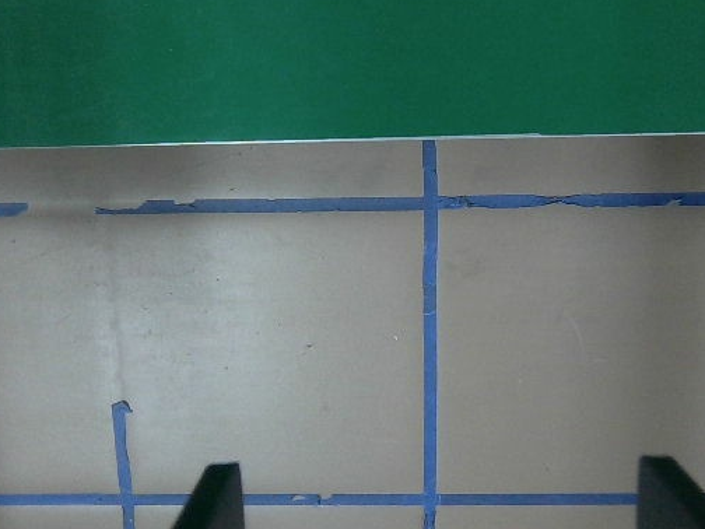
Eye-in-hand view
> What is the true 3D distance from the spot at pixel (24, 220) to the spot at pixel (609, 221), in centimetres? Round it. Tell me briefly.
I get 44 cm.
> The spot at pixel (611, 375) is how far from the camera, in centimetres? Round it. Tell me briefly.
It's roughly 50 cm from the lens.
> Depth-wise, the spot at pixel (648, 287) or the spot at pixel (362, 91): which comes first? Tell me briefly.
The spot at pixel (362, 91) is nearer the lens.
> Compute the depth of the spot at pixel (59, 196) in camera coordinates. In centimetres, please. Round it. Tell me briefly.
Estimated at 50 cm.
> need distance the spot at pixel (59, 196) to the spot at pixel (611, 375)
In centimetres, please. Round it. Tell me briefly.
Around 44 cm, point to point.
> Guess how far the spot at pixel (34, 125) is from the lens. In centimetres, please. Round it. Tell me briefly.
It's roughly 41 cm from the lens.
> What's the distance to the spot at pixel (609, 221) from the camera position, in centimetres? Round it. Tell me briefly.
Roughly 47 cm from the viewpoint.
